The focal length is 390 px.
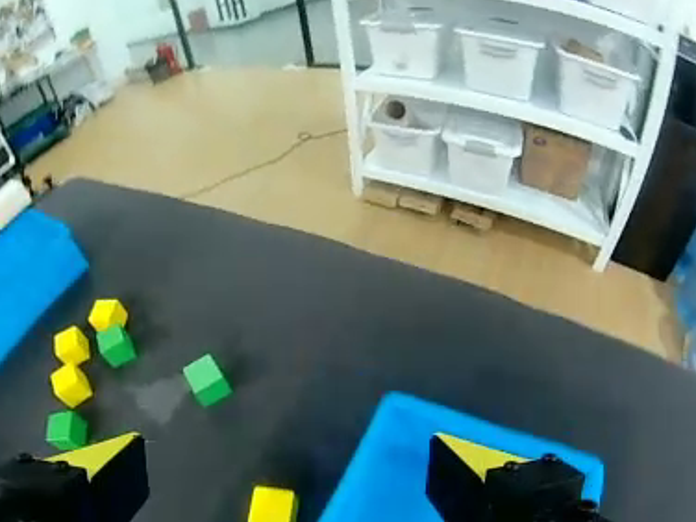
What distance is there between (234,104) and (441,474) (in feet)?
9.833

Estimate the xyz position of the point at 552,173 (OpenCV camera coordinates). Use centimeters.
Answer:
(81.4, -36.3, 137.9)

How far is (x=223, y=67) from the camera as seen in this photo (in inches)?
137.96

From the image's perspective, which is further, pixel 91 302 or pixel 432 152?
pixel 432 152

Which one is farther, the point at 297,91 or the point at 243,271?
the point at 297,91

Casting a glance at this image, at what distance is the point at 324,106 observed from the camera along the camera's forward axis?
2480 mm

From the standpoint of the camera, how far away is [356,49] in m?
2.711

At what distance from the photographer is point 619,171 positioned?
1267mm

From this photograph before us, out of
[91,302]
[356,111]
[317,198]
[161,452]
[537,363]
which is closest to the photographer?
[161,452]

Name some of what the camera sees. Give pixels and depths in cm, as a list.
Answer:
- lone yellow cube (273, 511): 22.7 cm

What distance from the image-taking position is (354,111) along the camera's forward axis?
1.483 metres

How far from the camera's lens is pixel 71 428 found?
0.270 meters

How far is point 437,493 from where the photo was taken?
0.094 metres

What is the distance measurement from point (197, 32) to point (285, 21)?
103.0 cm

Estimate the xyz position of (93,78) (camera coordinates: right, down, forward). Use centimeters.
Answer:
(-270.5, -213.6, 332.5)

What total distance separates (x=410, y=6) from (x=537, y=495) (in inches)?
73.04

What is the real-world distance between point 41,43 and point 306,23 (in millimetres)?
2723

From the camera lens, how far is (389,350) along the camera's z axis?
1.157ft
